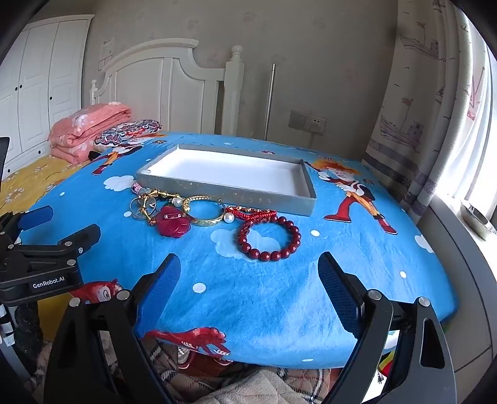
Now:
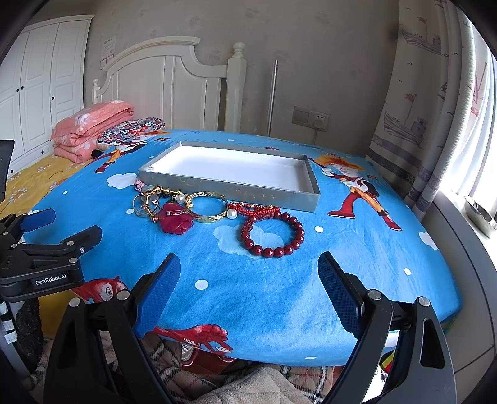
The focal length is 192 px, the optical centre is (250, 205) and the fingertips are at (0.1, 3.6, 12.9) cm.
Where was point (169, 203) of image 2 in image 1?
[167, 206]
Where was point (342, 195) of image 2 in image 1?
[338, 199]
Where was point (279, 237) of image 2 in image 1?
[276, 241]
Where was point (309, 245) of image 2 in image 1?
[306, 249]
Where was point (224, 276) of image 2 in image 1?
[222, 279]
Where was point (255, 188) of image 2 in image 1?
[252, 192]
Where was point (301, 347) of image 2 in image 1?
[298, 350]
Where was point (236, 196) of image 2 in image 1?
[233, 200]
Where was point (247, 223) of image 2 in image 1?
[244, 227]
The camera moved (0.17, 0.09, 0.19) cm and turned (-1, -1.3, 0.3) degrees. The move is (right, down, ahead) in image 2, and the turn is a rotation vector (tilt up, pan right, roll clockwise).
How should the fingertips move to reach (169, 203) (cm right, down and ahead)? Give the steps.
In image 1: (167, 206)
Lens distortion: small
Without the rotation = (167, 206) rotated by (1, 1.3, -0.3) degrees = (172, 203)
Disparity in x = 172 - 169 = 3 px, too small to triangulate
Depth by eye ~ 22.6 cm
Right of the camera ~ -10.1 cm
Down from the camera ~ -0.2 cm
Offset = (right, down, depth) - fingertips = (-10.1, -0.2, 22.6) - (0.1, 3.6, 12.9) = (-10.2, -3.8, 9.7) cm
Would closing now pinch that exact spot? no
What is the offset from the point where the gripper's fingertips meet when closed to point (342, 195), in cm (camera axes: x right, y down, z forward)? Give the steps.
In image 1: (338, 199)
Lens distortion: small
Without the rotation = (338, 199) rotated by (1, 1.3, -0.3) degrees = (343, 195)
Disparity in x = 343 - 342 = 1 px, too small to triangulate
Depth by eye ~ 32.9 cm
Right of the camera ~ 17.2 cm
Down from the camera ~ -1.8 cm
Offset = (right, down, depth) - fingertips = (17.2, -1.8, 32.9) - (0.1, 3.6, 12.9) = (17.1, -5.4, 20.0) cm
Would closing now pinch that exact spot? no
